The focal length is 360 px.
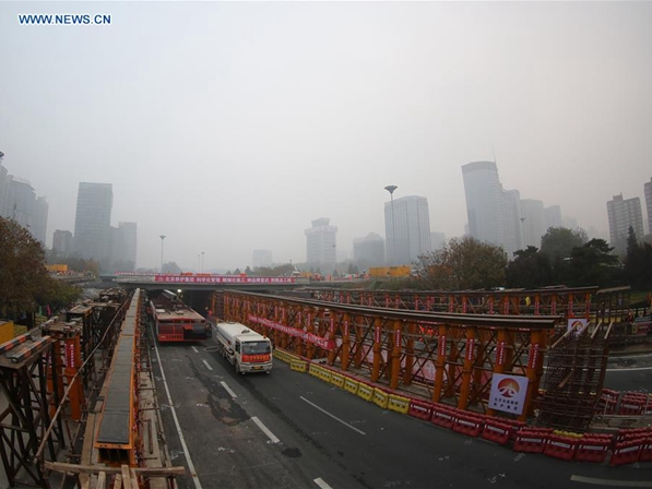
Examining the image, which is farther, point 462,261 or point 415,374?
point 462,261

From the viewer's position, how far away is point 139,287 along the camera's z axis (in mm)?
60663

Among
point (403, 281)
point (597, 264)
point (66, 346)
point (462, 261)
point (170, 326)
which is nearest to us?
point (66, 346)

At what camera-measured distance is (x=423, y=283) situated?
5802 cm

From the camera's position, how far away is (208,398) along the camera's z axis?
1940 centimetres

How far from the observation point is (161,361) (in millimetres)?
28065

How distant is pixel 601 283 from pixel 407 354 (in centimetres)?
3877

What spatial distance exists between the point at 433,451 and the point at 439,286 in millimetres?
43309

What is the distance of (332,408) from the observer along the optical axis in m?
17.8

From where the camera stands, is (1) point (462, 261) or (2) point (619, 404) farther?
(1) point (462, 261)

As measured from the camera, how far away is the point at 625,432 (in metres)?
12.0

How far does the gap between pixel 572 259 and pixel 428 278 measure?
1913 centimetres

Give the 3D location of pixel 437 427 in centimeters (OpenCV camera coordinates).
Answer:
(482, 793, 1537)

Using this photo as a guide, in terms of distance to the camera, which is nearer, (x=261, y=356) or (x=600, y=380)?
(x=600, y=380)

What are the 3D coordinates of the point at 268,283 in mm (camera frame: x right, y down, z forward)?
(-10990, 7428, 67476)

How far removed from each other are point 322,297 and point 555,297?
1164 inches

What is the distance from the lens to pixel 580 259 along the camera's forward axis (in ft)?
150

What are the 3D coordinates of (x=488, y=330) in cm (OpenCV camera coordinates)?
(716, 379, 1565)

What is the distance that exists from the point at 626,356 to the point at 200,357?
114 ft

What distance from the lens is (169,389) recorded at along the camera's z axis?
21.0 m

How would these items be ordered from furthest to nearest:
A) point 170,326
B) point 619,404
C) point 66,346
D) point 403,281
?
point 403,281 > point 170,326 > point 619,404 > point 66,346

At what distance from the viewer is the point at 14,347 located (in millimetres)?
9157

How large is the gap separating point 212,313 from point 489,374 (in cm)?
4686
